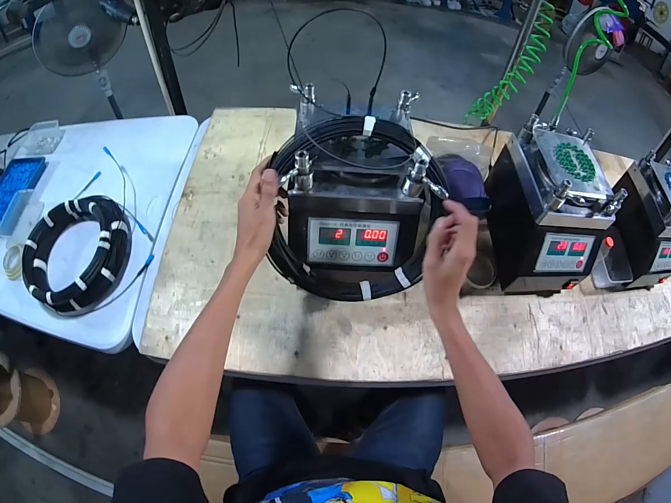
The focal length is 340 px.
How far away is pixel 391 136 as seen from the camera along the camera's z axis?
1.543ft

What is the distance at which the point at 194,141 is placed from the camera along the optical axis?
89.2 centimetres

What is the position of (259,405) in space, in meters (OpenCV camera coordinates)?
(-0.159, 0.336, 0.671)

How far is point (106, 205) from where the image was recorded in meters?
0.712

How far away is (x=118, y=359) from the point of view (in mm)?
1297

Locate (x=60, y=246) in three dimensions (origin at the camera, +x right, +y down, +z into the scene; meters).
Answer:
(-0.751, 0.006, 0.712)

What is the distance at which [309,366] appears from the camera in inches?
24.38

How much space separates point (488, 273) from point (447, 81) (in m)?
2.251

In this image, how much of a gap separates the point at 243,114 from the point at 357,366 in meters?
0.758

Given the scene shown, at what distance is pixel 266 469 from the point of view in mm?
516

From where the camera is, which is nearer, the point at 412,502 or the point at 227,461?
the point at 412,502

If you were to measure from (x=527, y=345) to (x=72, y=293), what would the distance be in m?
1.008

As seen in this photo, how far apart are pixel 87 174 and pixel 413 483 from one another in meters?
1.152

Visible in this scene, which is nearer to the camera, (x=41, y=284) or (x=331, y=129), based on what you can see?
(x=331, y=129)

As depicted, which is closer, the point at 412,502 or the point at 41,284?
the point at 412,502

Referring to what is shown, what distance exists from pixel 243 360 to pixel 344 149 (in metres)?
0.422

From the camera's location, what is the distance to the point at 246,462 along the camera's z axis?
1.821 ft

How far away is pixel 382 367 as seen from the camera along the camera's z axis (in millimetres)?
623

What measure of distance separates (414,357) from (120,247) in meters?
0.688

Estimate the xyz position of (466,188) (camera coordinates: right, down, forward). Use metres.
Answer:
(0.303, -0.140, 0.737)

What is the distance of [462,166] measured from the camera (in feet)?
2.398
